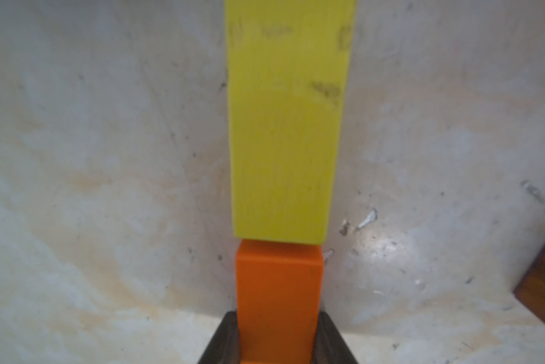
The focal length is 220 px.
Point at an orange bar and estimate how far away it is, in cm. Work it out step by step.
Position in the image: (278, 268)
Endpoints: (237, 308), (318, 308)
Size in the image = 318 - 237 = 81 px
Real size ~ 2.8 cm
Depth = focal length * real size / size in the image = 220 * 2.8 / 81 = 7.6 cm
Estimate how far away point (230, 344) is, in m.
0.072
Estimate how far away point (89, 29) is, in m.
0.060
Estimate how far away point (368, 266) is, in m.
0.079
